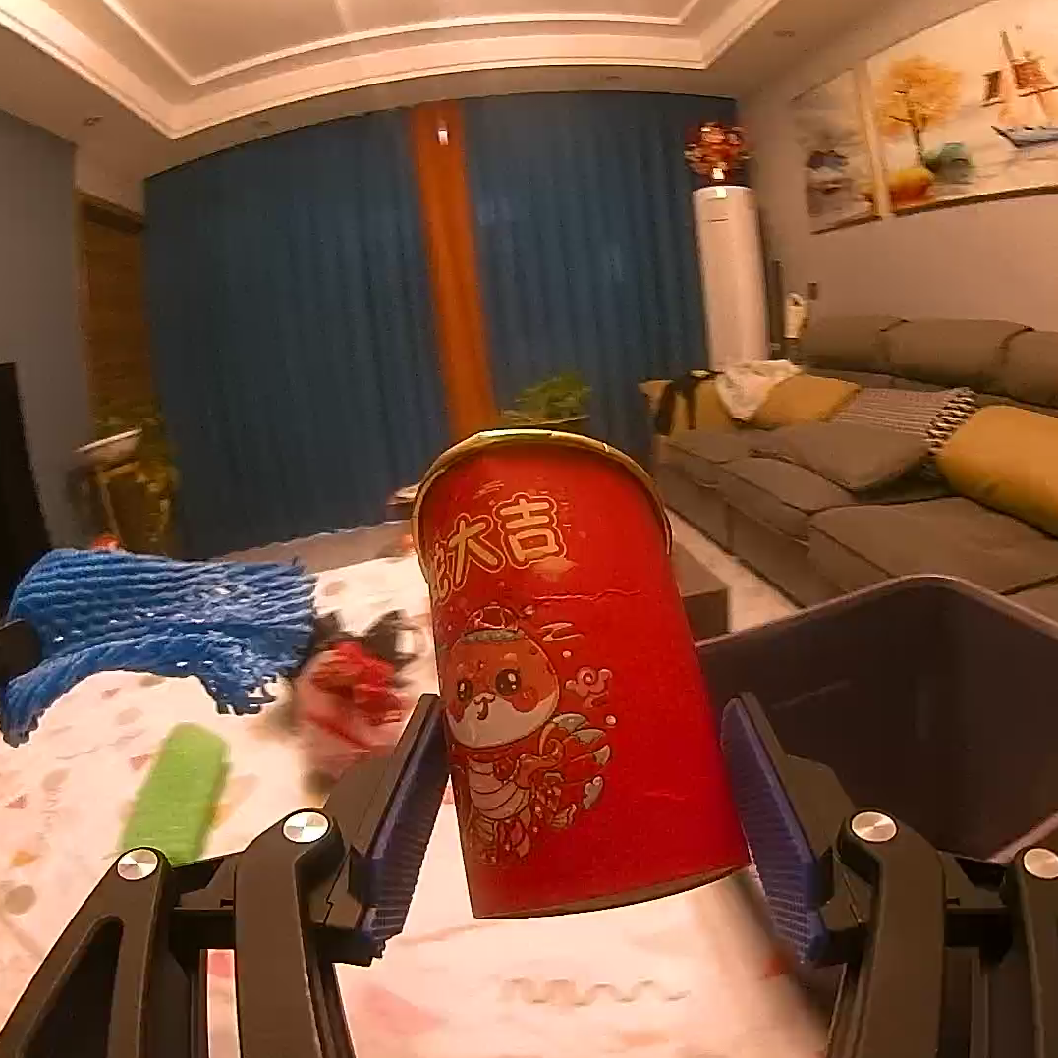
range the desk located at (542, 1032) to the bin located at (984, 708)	32.8 cm.
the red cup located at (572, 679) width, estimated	4.4 cm.
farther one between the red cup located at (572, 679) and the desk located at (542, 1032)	The desk.
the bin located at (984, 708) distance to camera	33.2 cm.
